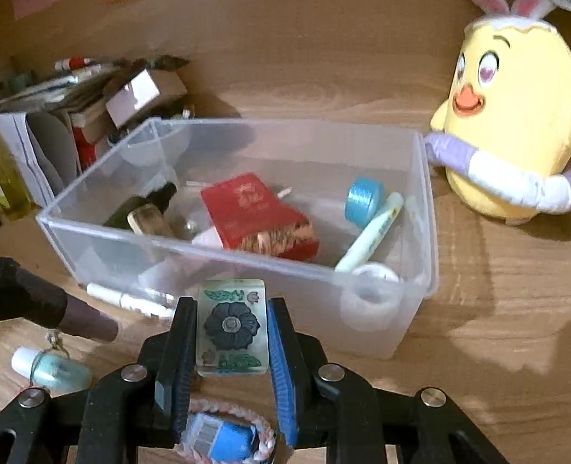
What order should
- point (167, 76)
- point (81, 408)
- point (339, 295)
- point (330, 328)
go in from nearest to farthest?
point (81, 408) < point (339, 295) < point (330, 328) < point (167, 76)

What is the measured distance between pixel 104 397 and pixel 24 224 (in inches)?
15.30

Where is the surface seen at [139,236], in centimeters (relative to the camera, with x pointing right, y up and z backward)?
(-8.1, -0.3, -17.8)

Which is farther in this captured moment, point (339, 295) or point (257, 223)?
point (257, 223)

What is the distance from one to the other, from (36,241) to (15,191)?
9.9 centimetres

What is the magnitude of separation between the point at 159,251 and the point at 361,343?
0.13 m

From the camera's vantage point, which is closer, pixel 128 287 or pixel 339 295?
pixel 339 295

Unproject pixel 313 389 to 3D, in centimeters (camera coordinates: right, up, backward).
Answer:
(0.8, -3.9, -7.9)

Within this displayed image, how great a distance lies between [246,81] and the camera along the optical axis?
0.37 meters

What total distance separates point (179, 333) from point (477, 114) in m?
0.26

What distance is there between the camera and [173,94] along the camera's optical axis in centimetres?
35.2

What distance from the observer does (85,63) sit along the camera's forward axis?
1.152 feet

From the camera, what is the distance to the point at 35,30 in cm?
33.4

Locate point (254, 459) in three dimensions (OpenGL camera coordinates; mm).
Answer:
(-10, -113, -140)

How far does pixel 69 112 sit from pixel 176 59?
5.49 inches

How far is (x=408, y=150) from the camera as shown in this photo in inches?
10.36

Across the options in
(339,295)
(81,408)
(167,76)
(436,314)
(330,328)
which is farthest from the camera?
(167,76)

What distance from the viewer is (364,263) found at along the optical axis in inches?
9.29

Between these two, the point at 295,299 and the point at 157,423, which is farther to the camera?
the point at 295,299

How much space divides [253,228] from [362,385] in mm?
163

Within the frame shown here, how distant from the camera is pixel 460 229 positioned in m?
0.27

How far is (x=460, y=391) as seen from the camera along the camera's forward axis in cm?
16.9

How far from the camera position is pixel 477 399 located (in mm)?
162
